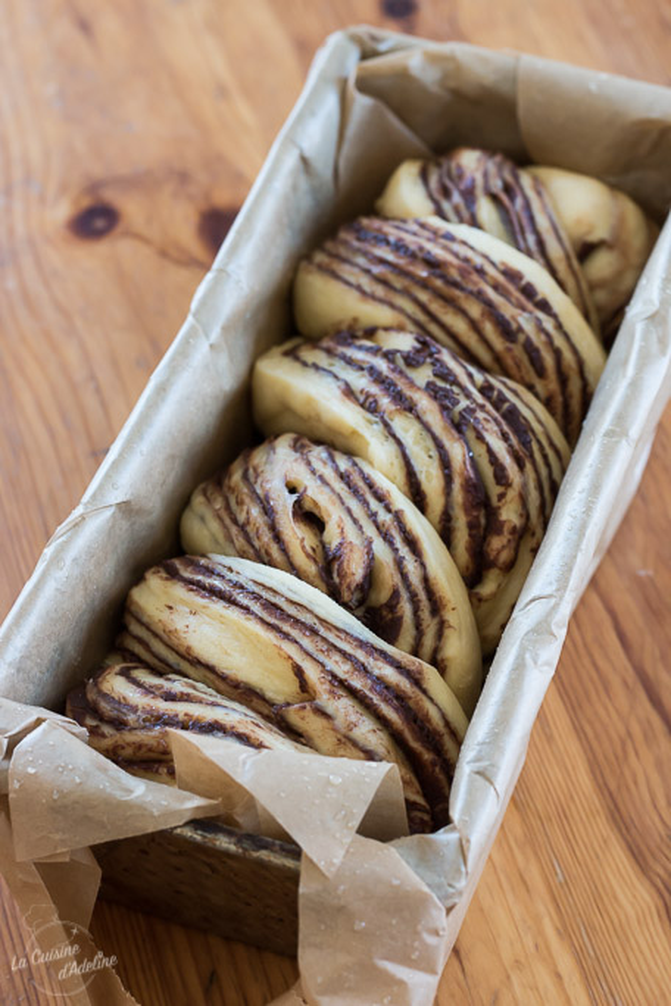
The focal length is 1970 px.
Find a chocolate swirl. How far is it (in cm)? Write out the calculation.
Position in the image: (302, 668)
Endpoints: (143, 580), (455, 759)
Span in pixels = sqrt((455 - 143)^2 + (759 - 580)^2) = 360 px
Real span: about 9.5 cm
Depth = focal length * real span / span in pixels = 1970 * 9.5 / 360 = 52.0 cm
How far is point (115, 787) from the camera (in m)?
0.481
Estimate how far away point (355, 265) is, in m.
0.613
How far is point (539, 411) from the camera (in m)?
0.581
